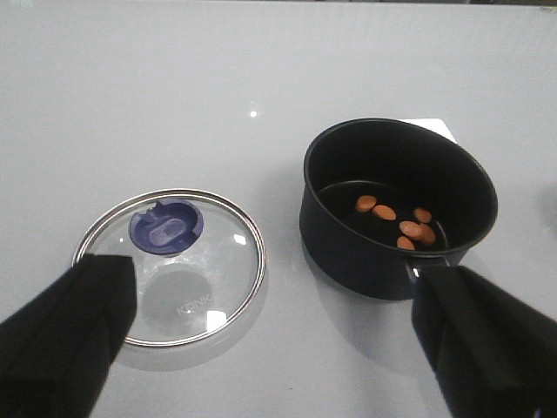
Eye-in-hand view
Point (365, 245) sits 33 cm from the camera.
Looking at point (150, 189) and point (30, 109), the camera sits closer to point (150, 189).
Of point (305, 94) and point (306, 167), the one farther from the camera is point (305, 94).
Relative to the camera, point (16, 54) is deeper than point (234, 324) by 25 cm.
Point (365, 245) and point (30, 109) sit about 45 cm from each other.
